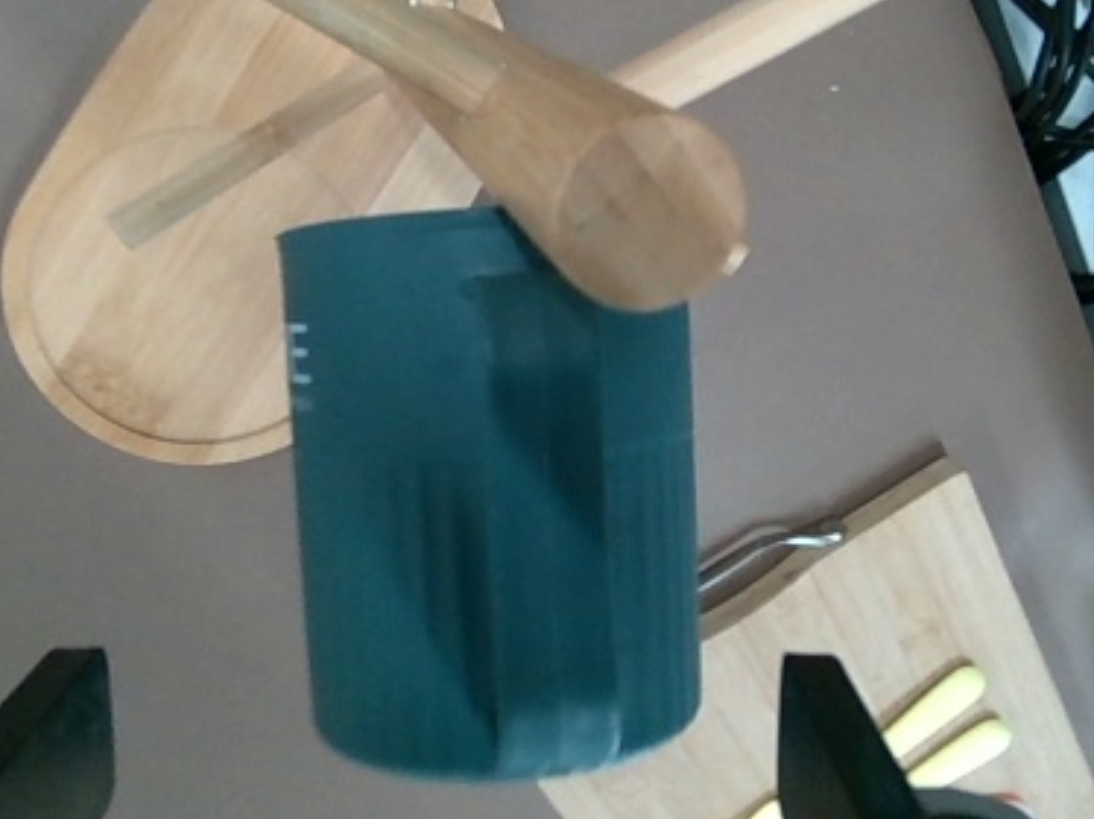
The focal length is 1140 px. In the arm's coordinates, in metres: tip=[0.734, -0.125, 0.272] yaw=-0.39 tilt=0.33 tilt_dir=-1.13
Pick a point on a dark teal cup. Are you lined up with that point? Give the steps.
Dark teal cup: pixel (489, 422)
Going straight down, the gripper lands at: (417, 628)
Error right in the picture ≈ 0.013 m
Error up in the picture ≈ 0.034 m
Picture right, in the arm's axes = (cos(yaw), sin(yaw)) = (cos(-0.39), sin(-0.39)) = (0.925, -0.380)
Picture up, in the arm's axes = (-sin(yaw), cos(yaw)) = (0.380, 0.925)
Move = error right · picture right + error up · picture up = 0.013 · (0.925, -0.380) + 0.034 · (0.380, 0.925) = (0.025, 0.027) m
Goal = tip + move = (0.734, -0.125) + (0.025, 0.027) = (0.759, -0.098) m
Distance to move = √(0.025² + 0.027²) = 0.037 m
Lined up (within 0.02 m)? 0.037 ≥ 0.02, so no
